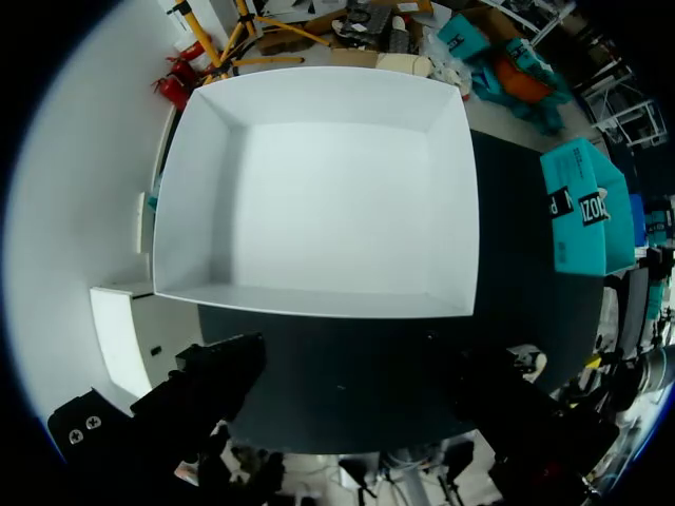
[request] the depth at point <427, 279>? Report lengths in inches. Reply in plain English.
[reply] Somewhere near 13.7 inches.
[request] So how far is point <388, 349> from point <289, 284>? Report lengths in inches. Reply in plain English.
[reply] 7.7 inches or so.
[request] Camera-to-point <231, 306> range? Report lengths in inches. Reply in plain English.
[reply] Its depth is about 8.0 inches.
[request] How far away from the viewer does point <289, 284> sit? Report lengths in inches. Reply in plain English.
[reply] Approximately 13.6 inches.
